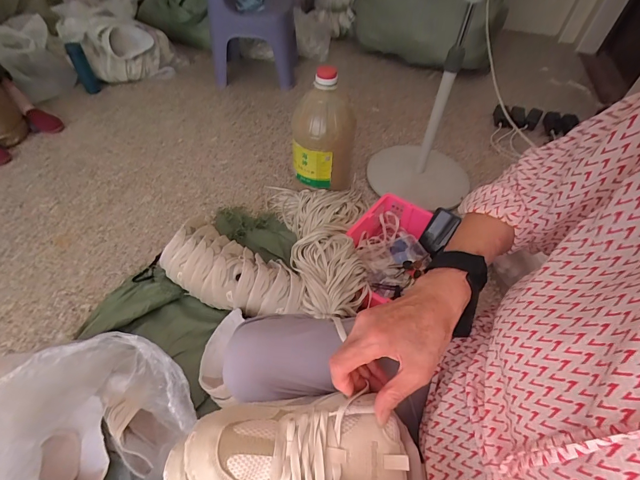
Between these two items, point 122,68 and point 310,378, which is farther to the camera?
point 122,68

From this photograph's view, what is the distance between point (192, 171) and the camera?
1.22 meters

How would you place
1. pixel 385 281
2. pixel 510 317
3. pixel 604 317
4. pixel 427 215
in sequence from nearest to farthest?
pixel 604 317, pixel 510 317, pixel 385 281, pixel 427 215

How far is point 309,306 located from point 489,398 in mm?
512

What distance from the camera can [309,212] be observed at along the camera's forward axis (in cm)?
110.3

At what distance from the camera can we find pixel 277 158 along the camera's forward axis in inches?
54.20

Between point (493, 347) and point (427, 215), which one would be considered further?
point (427, 215)

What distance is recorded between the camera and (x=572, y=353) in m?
0.23

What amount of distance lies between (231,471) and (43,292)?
0.89 m

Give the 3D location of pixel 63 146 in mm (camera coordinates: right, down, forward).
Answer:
(-940, -343, 1210)

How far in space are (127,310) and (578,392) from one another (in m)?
0.88

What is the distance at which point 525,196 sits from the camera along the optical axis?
376 millimetres

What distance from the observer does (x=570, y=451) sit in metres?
0.20

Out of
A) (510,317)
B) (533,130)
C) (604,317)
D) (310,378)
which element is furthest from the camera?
(533,130)

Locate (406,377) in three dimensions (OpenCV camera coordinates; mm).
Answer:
(80, 128, 308)

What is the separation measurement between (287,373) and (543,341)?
0.814 feet

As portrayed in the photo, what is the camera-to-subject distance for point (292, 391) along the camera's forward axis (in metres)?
0.37

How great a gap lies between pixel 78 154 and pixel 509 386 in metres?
1.45

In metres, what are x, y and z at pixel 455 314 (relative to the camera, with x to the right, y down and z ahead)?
(0.135, 0.074, 0.331)

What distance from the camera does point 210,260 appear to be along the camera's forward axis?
0.82 meters

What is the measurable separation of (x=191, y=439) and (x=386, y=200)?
958mm

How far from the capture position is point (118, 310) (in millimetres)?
814

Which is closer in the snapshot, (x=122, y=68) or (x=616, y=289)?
(x=616, y=289)
